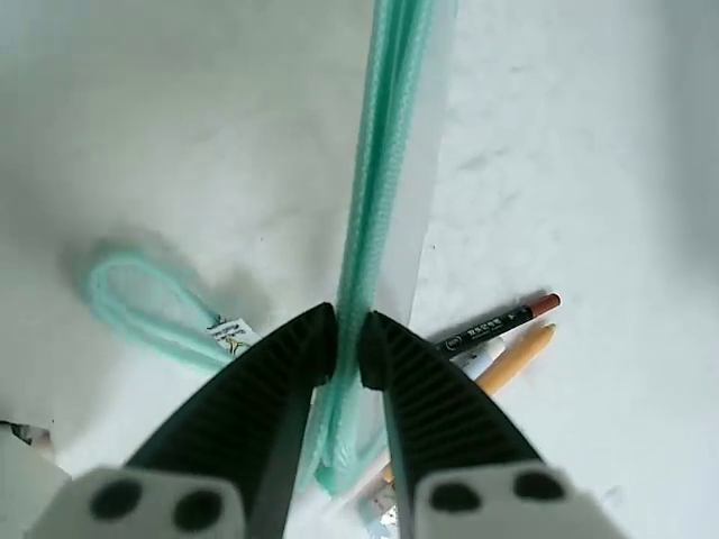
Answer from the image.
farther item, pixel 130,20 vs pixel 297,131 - pixel 297,131
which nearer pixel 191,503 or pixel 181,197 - pixel 191,503
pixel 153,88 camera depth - 21.3 cm
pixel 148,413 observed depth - 22.0 cm
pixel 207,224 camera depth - 22.6 cm
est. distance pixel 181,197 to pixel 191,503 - 17.2 cm
